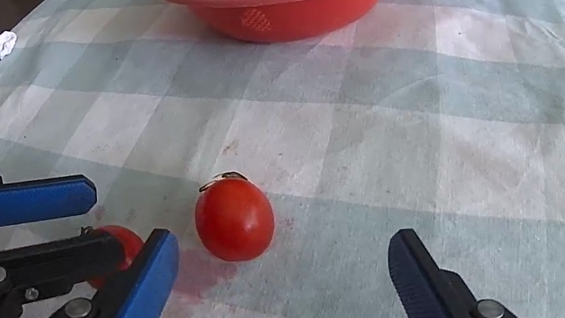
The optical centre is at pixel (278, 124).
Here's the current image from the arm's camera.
[request] What would the coordinates of the white tissue be in the camera's reference frame (x forward, y right, z up), in centimetres?
[reply] (30.2, -29.4, 9.6)
